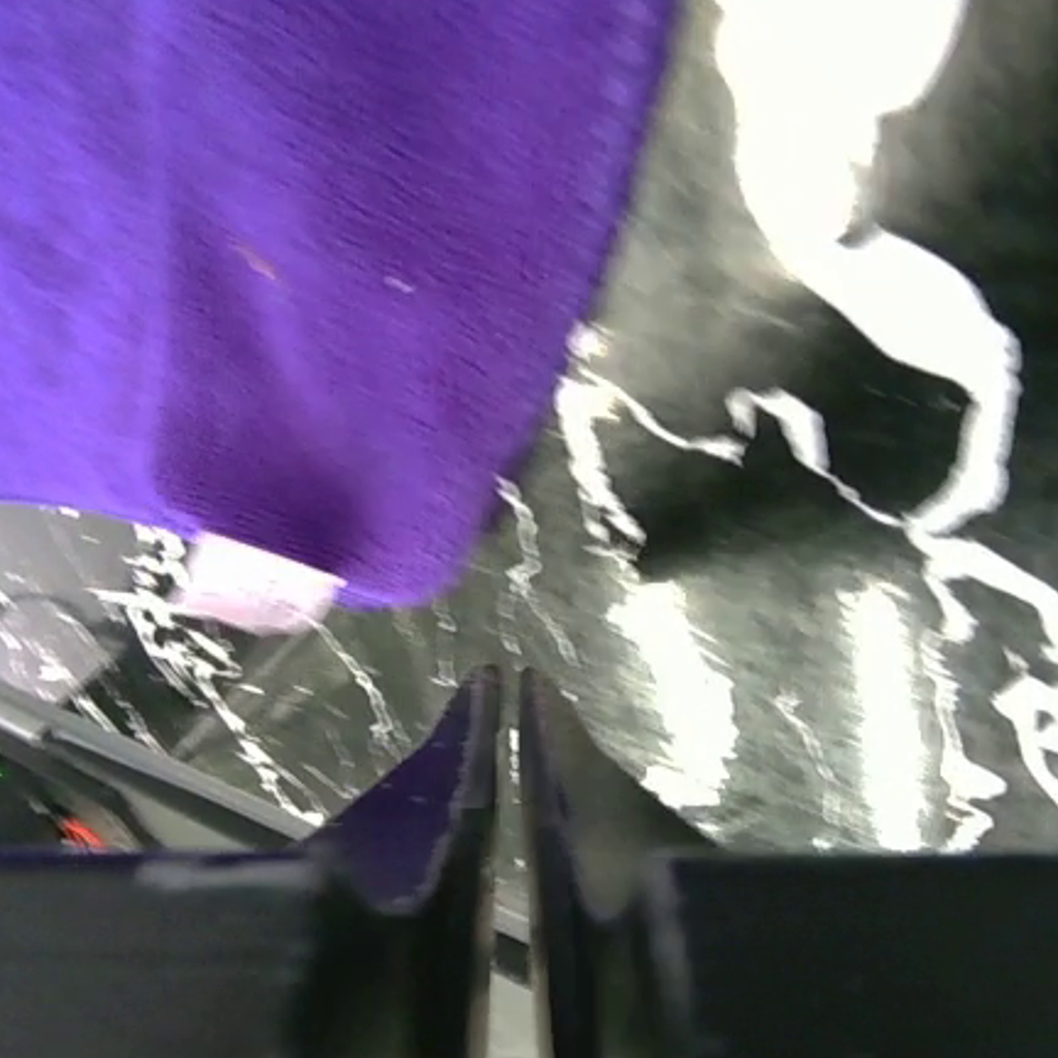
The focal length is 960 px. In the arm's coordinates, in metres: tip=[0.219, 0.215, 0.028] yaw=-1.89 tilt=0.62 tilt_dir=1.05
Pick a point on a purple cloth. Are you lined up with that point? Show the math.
Purple cloth: pixel (197, 248)
Where the gripper would land if it went straight down: (574, 614)
Error right in the picture ≈ -0.062 m
Error up in the picture ≈ 0.052 m
Picture right, in the arm's axes = (cos(yaw), sin(yaw)) = (cos(-1.89), sin(-1.89)) = (-0.314, -0.949)
Picture up, in the arm's axes = (-sin(yaw), cos(yaw)) = (0.949, -0.314)
Move = error right × picture right + error up × picture up = -0.062 × (-0.314, -0.949) + 0.052 × (0.949, -0.314) = (0.069, 0.043) m
New position = tip + move = (0.219, 0.215) + (0.069, 0.043) = (0.288, 0.258) m
Length of the move = √(0.069² + 0.043²) = 0.081 m
Lined up (within 0.02 m)? 0.081 ≥ 0.02, so no
